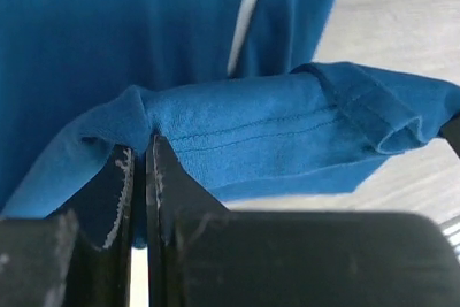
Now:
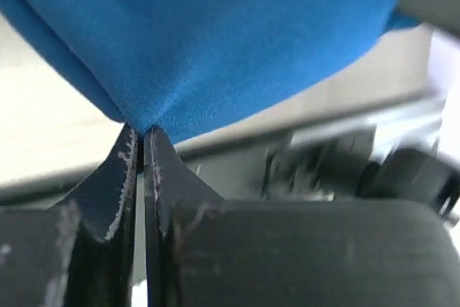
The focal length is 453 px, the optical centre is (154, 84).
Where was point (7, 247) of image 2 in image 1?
on the gripper
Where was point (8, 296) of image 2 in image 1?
on the gripper
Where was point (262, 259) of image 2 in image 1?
on the gripper
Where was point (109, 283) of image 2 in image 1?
on the gripper
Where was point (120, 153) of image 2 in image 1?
on the gripper
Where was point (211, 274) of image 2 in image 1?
on the gripper
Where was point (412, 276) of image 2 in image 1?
on the gripper
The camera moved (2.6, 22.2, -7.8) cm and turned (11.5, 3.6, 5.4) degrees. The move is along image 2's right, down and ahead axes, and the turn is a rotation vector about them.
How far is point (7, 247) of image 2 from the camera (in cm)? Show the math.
In image 1: it moves with the camera, so can't triangulate
Estimated depth ≈ 3.2 cm
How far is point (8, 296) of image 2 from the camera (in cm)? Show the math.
In image 1: it moves with the camera, so can't triangulate
Estimated depth ≈ 3.0 cm
